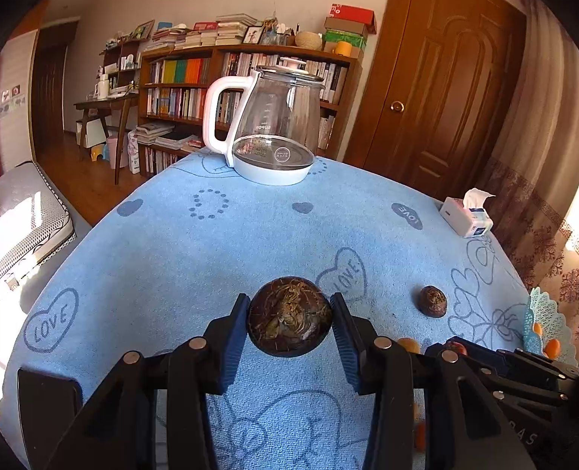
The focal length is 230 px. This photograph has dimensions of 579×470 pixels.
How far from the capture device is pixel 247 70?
3.531 ft

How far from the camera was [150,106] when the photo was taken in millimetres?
1432

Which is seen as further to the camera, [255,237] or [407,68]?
[407,68]

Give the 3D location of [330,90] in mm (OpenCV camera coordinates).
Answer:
(206, -734, 992)

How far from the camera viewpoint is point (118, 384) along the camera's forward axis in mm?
48

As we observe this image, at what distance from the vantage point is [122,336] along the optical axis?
136 mm

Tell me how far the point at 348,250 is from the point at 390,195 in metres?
0.23

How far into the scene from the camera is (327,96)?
3.326 ft

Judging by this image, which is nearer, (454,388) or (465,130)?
(454,388)

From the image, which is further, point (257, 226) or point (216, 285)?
point (257, 226)

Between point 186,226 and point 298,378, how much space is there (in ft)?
0.64

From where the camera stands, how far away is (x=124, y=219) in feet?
0.73

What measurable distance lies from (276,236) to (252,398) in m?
0.18

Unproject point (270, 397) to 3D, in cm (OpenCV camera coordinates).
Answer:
(-1.4, 11.8, 13.8)

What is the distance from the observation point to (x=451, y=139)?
98.8 centimetres

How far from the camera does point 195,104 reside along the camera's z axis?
129.4 centimetres

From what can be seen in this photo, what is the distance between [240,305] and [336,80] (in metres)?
1.20

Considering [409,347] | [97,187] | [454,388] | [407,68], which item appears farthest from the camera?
[97,187]

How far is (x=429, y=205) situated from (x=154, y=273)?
1.738ft

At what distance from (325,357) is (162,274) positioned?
16.4 cm

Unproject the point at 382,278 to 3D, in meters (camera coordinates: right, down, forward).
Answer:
(0.110, 0.052, 0.256)

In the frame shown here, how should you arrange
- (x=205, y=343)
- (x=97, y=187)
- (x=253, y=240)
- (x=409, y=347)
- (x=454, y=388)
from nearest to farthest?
(x=454, y=388), (x=205, y=343), (x=409, y=347), (x=253, y=240), (x=97, y=187)

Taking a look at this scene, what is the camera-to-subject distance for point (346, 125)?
1.22 metres
